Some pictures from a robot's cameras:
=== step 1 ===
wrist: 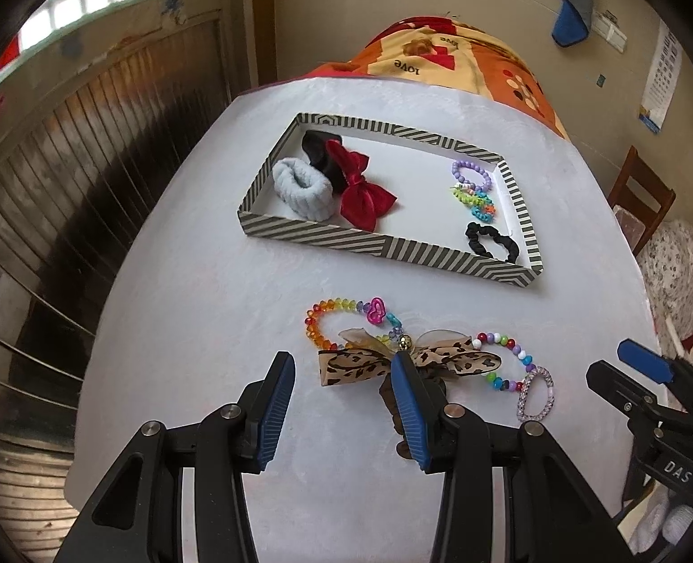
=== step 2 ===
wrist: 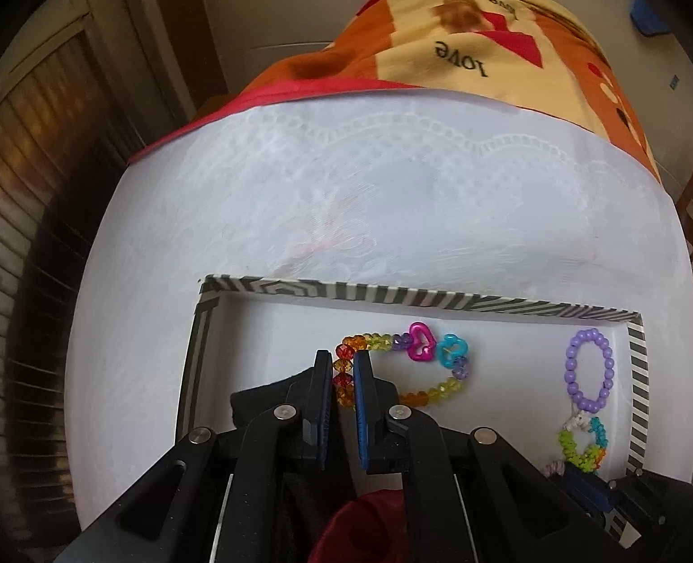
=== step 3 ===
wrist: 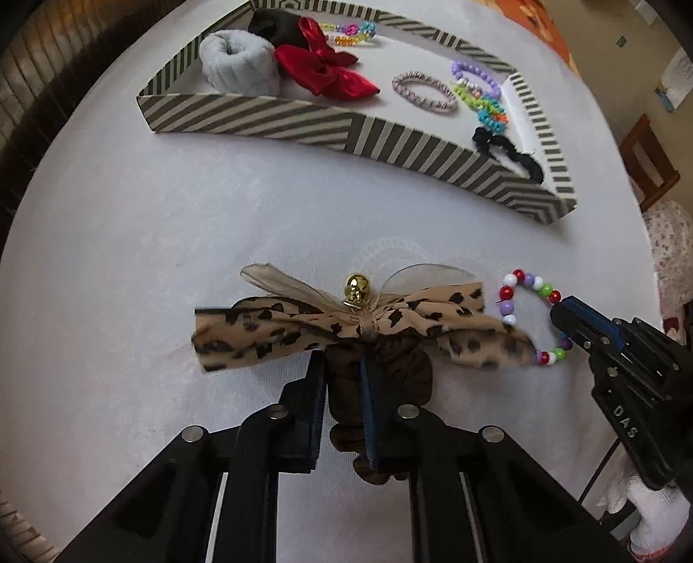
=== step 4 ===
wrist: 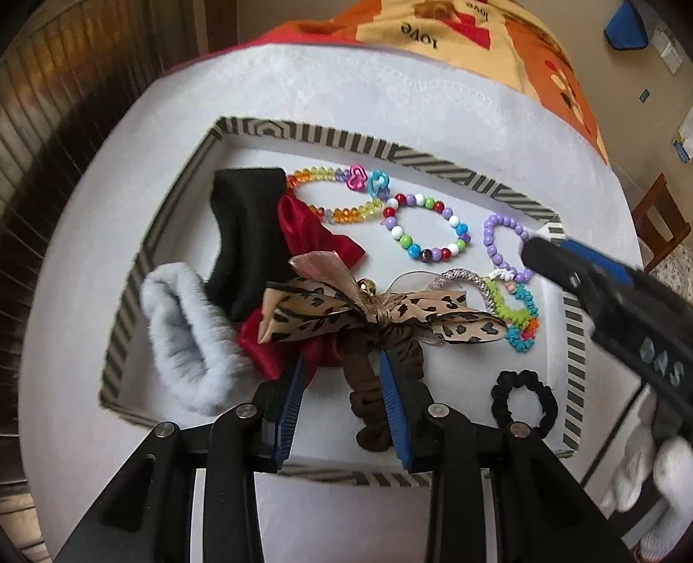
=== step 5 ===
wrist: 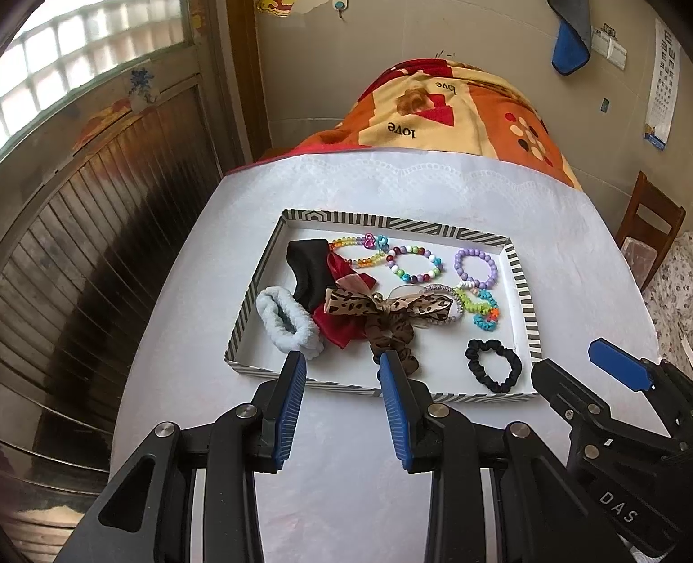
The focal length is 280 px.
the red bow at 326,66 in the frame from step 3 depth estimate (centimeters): 16.0
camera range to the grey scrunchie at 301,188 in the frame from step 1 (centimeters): 25.8
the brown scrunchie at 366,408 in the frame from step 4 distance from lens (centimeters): 13.3
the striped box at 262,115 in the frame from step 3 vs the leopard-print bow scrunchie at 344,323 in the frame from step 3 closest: leopard-print bow scrunchie
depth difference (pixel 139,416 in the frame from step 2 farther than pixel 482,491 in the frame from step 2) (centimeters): 8.4
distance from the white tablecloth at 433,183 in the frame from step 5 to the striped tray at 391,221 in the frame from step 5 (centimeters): 11.9
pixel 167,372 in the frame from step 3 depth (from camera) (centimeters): 11.2
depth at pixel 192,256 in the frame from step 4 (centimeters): 17.1
